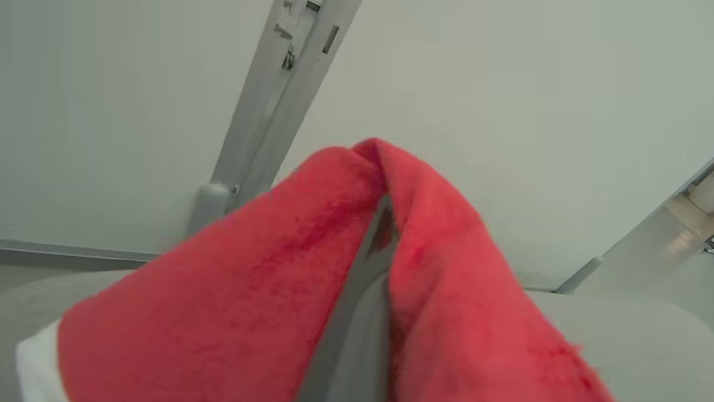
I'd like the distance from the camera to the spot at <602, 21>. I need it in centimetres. 49 cm
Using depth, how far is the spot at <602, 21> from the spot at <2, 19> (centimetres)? 70 cm
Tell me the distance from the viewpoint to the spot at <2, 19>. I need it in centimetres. 35 cm
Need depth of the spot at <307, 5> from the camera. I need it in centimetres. 40 cm
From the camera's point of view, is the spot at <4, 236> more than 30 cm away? yes
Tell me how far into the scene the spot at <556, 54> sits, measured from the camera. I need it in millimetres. 507 mm
